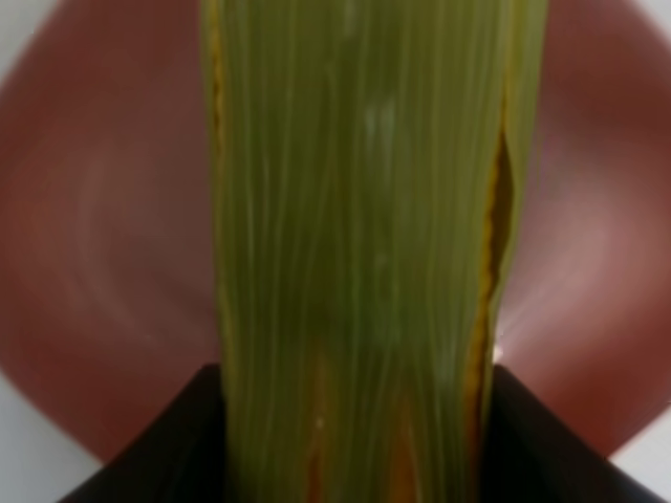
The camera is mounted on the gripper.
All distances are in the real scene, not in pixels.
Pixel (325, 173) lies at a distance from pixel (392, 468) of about 4 cm.
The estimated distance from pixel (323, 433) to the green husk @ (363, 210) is 3 cm.
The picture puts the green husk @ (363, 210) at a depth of 8 cm.
